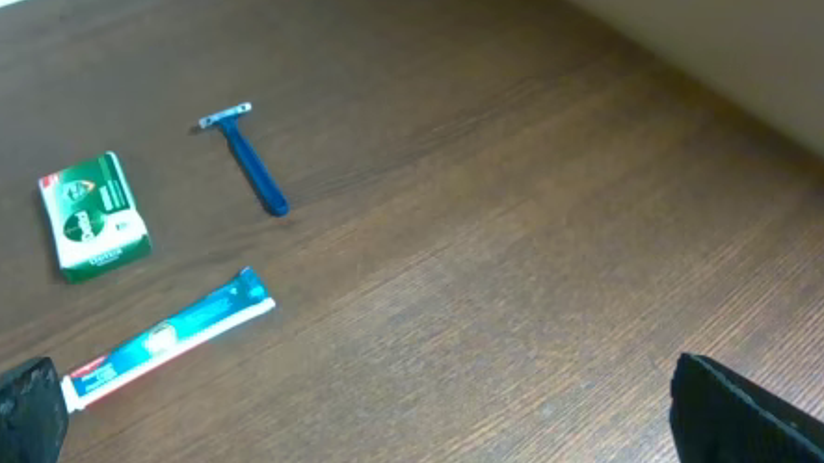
Nudging the toothpaste tube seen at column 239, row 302 sideways with fingers on its left side in the camera's view: away from the gripper or toward the gripper?
Answer: Toward the gripper
To help someone find the green packet seen at column 99, row 229, should I tell them to look left of the toothpaste tube in the image?
Answer: Yes
Scanning the photo from top to bottom, which of the green packet seen at column 99, row 229 or the toothpaste tube would you reach first?
Answer: The green packet
When laying out callouts, which side of the green packet seen at column 99, row 229, left or right, is nearer the gripper?
Answer: Right
